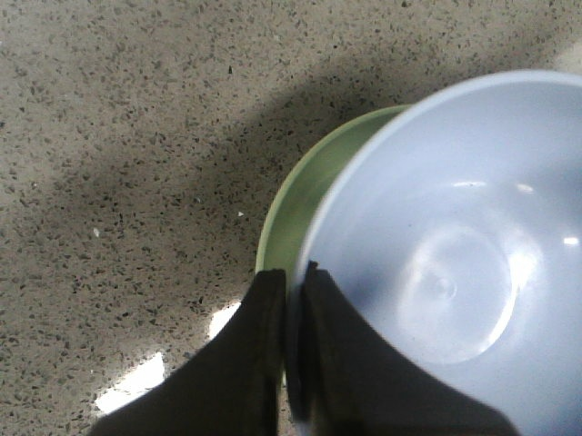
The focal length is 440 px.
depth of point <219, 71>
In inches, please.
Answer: Its depth is about 8.3 in.
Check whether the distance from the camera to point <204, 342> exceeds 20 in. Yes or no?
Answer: no
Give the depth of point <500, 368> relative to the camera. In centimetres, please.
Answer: The camera is 16.6 cm from point <500, 368>.
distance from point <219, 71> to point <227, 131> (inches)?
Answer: It's about 1.1 in.
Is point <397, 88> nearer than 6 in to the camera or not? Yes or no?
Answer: no
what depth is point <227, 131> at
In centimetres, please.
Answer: Approximately 21.2 cm.
